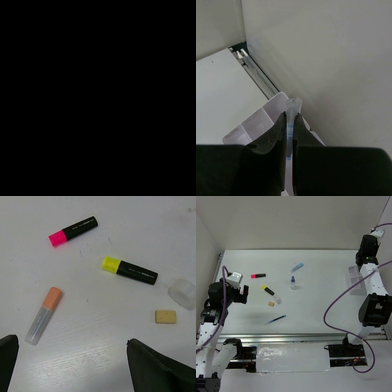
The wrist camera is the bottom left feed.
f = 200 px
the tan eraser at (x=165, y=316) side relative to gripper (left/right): Right.
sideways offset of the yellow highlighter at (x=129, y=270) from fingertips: Right 3.8 inches.
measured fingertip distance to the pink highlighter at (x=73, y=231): 12.9 inches.
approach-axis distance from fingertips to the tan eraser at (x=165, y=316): 5.6 inches.
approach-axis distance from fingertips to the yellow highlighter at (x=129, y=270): 8.8 inches.
